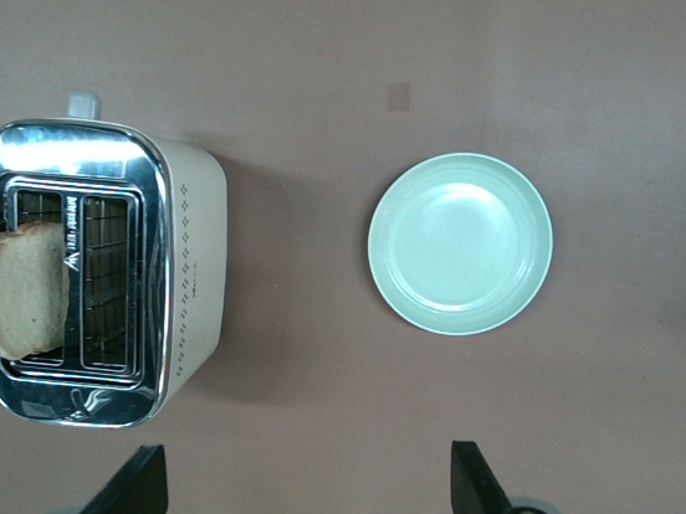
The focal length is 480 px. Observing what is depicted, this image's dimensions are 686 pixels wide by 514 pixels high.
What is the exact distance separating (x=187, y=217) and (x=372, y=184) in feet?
0.716

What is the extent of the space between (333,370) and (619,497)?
1.267ft

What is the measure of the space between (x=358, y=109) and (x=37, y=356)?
1.272ft

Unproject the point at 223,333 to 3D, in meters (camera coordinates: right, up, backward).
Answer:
(-0.142, -0.091, -0.567)

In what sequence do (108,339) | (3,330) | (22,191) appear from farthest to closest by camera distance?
1. (108,339)
2. (22,191)
3. (3,330)

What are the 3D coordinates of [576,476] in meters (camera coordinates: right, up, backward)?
(0.285, -0.268, -0.576)

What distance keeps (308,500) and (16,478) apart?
374mm

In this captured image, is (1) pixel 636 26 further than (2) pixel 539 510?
Yes

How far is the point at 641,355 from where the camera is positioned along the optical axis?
556mm

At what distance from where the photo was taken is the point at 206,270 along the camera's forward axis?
46.6 cm

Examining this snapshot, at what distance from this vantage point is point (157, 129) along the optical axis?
0.540m

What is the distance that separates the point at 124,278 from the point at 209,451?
28.1cm

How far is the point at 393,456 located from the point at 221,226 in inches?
13.46

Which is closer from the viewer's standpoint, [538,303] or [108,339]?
[108,339]

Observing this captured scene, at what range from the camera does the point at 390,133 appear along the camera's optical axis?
53.4 cm

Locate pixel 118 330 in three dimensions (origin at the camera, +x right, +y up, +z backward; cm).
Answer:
(-19.3, -6.4, -40.9)

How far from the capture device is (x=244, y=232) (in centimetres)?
55.1

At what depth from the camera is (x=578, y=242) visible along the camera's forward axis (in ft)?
1.782

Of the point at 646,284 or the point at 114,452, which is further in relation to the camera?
the point at 114,452

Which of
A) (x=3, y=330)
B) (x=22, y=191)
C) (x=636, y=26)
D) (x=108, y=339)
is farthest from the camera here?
(x=636, y=26)

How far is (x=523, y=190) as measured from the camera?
1.701ft

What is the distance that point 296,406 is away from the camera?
22.66 inches

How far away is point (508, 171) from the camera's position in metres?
0.513
